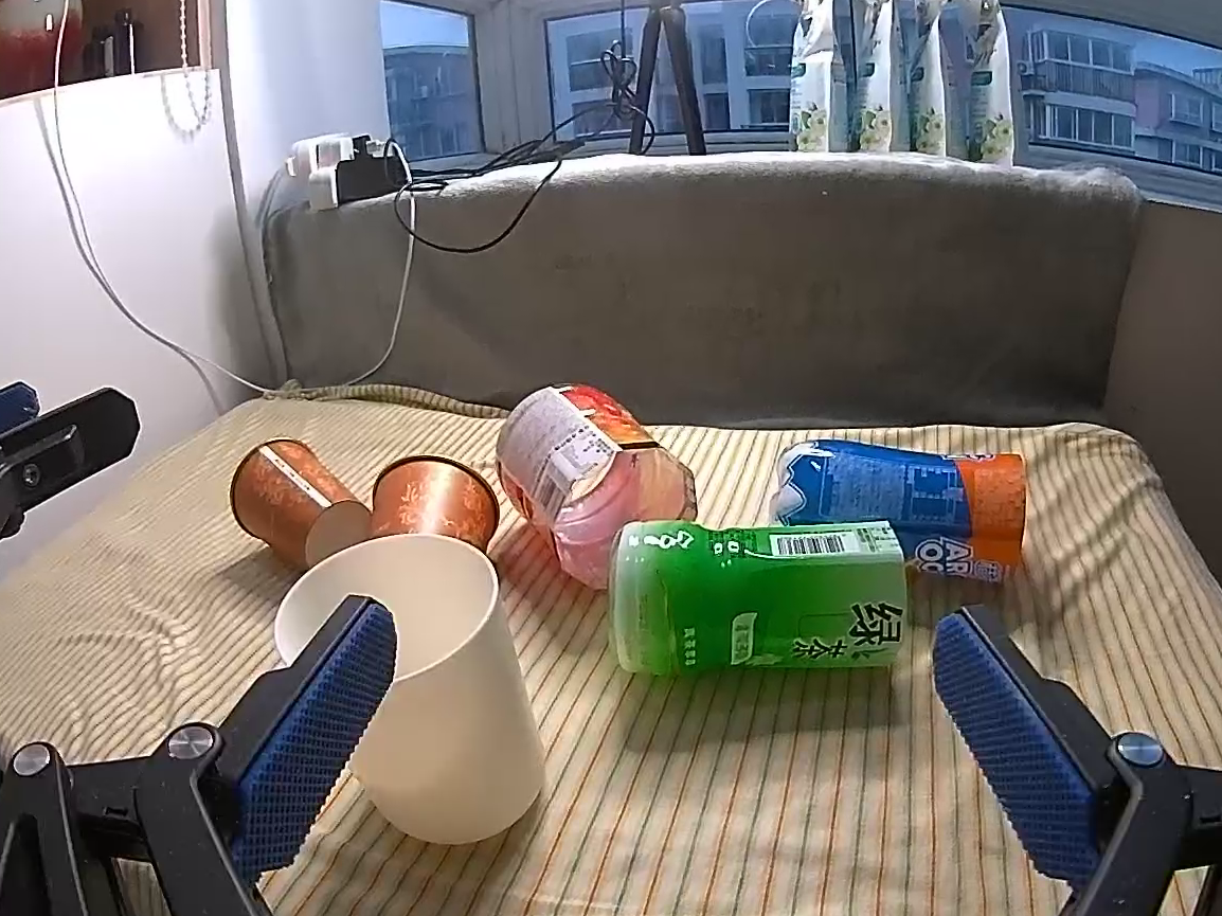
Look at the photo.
Looking at the image, the green bottle is positioned relative to the white cup in this vertical direction: up.
In this photo, the way the green bottle must go, left or right, to reach the white cup is left.
